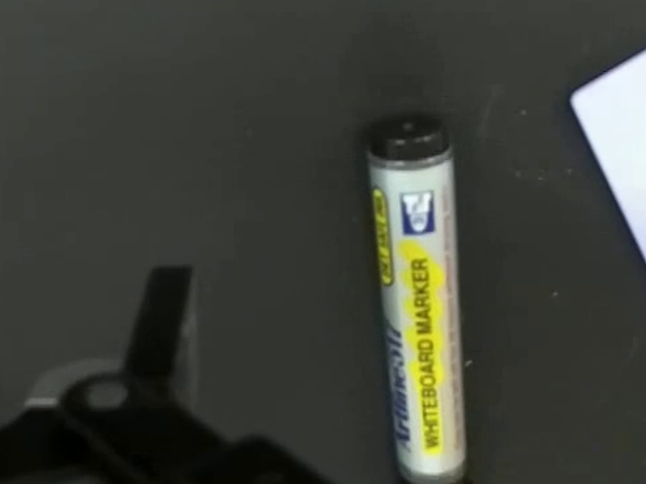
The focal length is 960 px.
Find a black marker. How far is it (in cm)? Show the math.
Pixel: (419, 308)
Edges: (383, 307), (458, 299)
Size in the image = sqrt((458 - 383)^2 + (307 - 299)^2) = 75 px
Physical size ≈ 1.8 cm
Distance = focal length * physical size / size in the image = 960 * 1.8 / 75 = 23.0 cm
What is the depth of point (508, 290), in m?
0.243
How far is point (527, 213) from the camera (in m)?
0.236
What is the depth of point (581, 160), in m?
0.231
